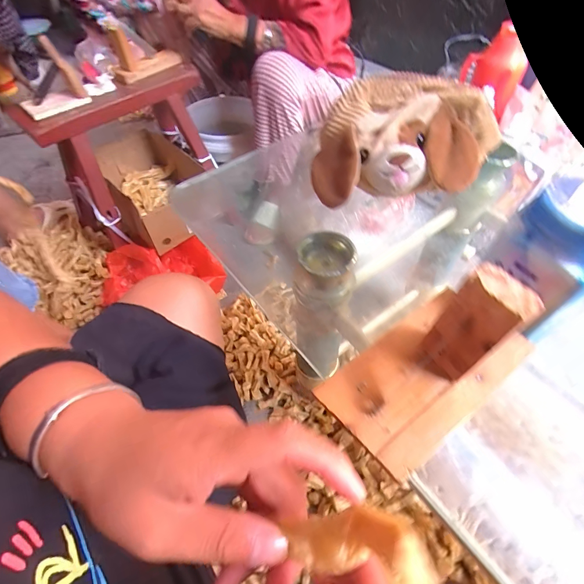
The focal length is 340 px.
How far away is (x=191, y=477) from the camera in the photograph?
0.154 m

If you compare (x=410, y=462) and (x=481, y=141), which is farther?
(x=481, y=141)

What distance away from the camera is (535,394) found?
0.704 meters

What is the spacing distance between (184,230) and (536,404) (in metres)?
0.851

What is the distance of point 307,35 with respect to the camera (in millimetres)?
824

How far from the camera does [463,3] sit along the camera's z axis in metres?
1.459

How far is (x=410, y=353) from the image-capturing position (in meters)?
0.280

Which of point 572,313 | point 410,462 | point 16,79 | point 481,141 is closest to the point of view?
point 410,462

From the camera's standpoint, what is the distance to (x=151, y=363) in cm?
37.5

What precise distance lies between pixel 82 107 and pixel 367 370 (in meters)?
0.740

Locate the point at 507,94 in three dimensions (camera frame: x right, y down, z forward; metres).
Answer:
(0.696, -0.638, 1.085)

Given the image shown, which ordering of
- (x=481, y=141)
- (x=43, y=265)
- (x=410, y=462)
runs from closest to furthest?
(x=410, y=462), (x=481, y=141), (x=43, y=265)

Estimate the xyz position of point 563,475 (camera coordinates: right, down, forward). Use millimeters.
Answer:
(489, 330, 604)

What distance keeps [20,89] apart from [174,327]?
58.32 inches

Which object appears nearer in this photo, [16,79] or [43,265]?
[43,265]

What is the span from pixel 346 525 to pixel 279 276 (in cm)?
88.9

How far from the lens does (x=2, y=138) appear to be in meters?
1.313

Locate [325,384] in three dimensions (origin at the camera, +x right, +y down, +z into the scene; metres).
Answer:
(0.027, 0.075, 0.272)

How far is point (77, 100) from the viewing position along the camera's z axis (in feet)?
2.106

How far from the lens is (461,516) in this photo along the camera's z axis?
0.566m

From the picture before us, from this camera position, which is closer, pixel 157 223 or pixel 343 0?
pixel 157 223

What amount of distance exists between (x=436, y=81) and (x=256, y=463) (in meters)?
0.469

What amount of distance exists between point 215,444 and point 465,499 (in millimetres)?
605
